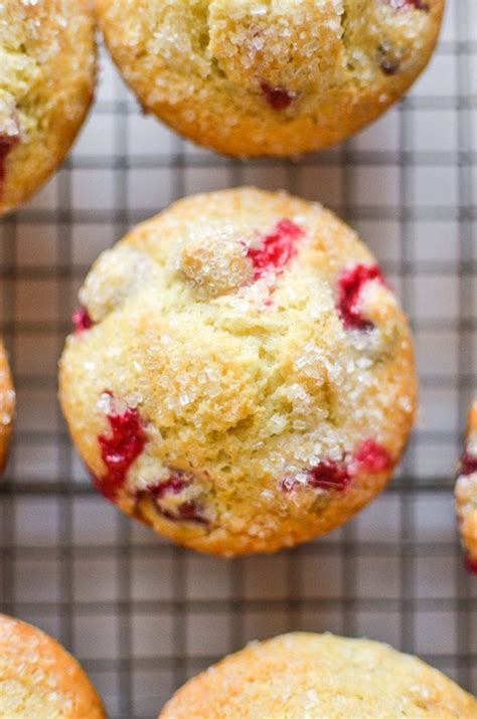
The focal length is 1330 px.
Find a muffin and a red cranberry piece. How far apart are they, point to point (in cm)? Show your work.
Muffin: pixel (239, 372), depth: about 26.3 cm
Red cranberry piece: pixel (120, 448), depth: about 27.4 cm
Gap across the image: about 2.9 cm
Depth gap = 27.4 - 26.3 = 1.1 cm
Total distance = sqrt(gap across the image^2 + depth gap^2) = sqrt(2.9^2 + 1.1^2) = 3.1 cm
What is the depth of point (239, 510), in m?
0.272
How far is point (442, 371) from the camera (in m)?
0.323
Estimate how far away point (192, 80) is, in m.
0.275
